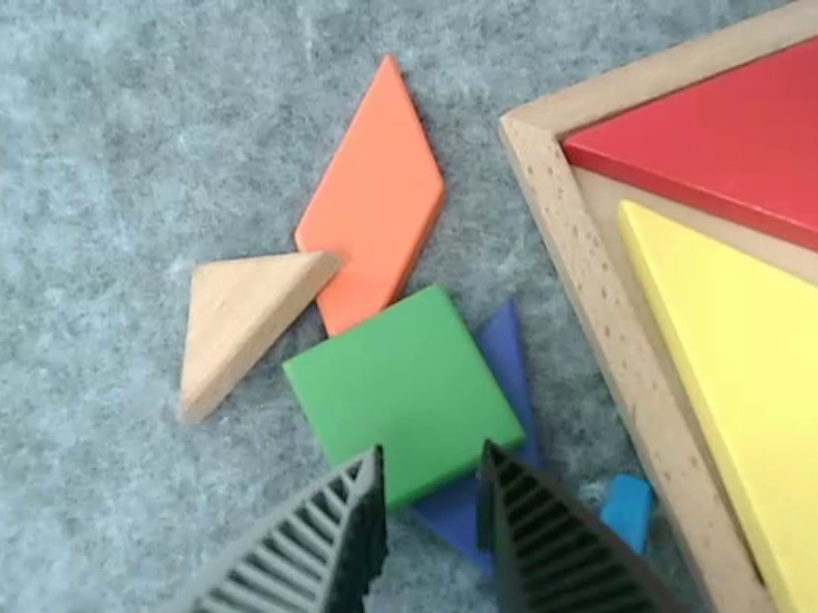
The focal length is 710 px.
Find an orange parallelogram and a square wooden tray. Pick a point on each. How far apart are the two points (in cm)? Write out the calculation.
Orange parallelogram: at (376, 196), depth ≈ 15.6 cm
Square wooden tray: at (588, 286), depth ≈ 14.9 cm
Difference across the image ≈ 5.0 cm
Depth difference = 15.6 - 14.9 = 0.7 cm
Distance = √(difference across the image² + depth difference²) = √(5.0² + 0.7²) = 5.0 cm
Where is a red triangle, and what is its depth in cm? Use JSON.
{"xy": [780, 133], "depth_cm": 15.3}
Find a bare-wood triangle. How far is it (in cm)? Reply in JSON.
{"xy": [243, 326], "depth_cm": 15.1}
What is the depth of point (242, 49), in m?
0.17
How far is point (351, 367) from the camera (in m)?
0.14
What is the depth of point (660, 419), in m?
0.14
